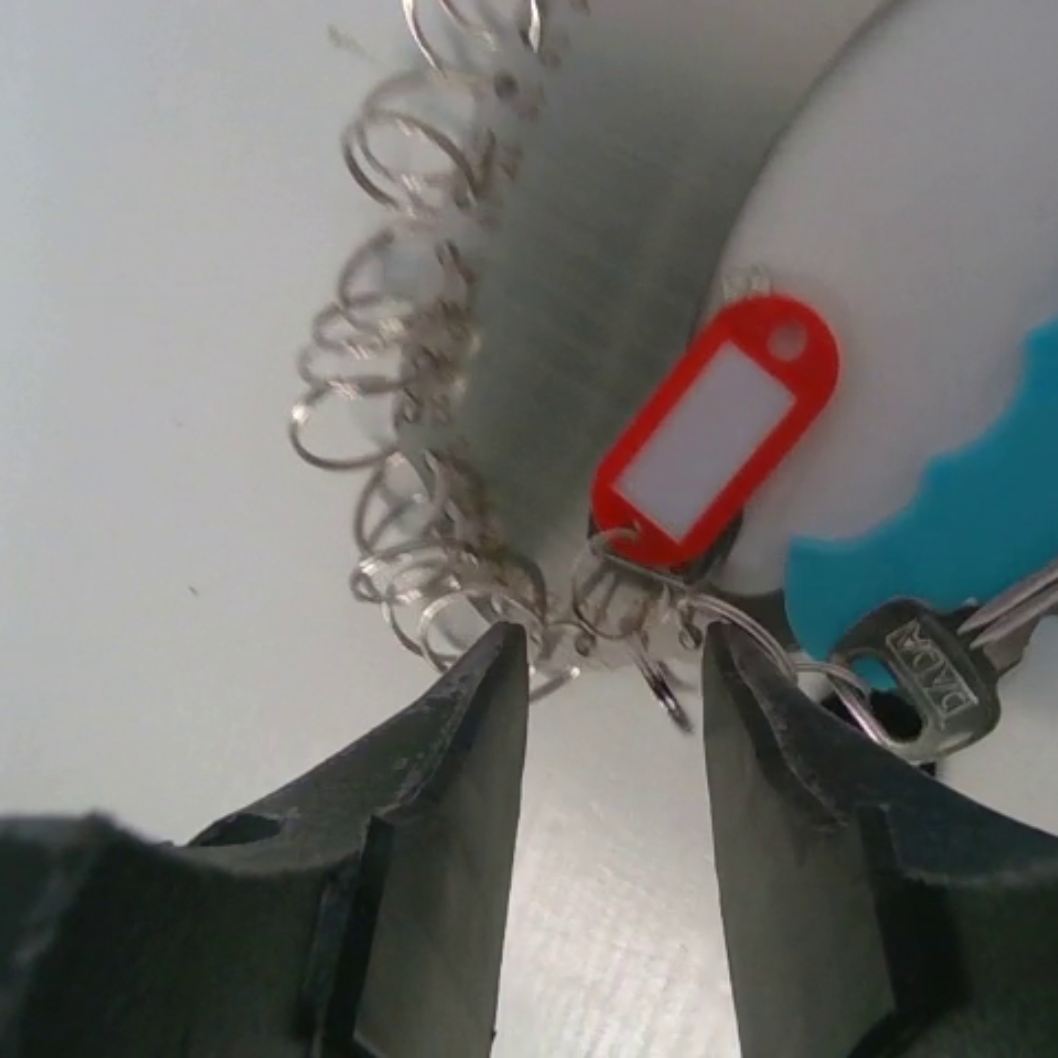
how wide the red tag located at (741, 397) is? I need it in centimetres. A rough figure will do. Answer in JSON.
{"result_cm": 2}
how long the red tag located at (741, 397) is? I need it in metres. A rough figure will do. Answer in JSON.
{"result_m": 0.05}
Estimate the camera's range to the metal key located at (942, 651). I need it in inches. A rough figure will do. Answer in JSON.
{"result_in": 6}
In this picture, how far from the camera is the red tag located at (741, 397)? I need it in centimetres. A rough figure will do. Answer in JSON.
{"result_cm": 15}
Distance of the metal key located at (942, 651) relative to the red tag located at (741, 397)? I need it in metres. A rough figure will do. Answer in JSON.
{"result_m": 0.05}
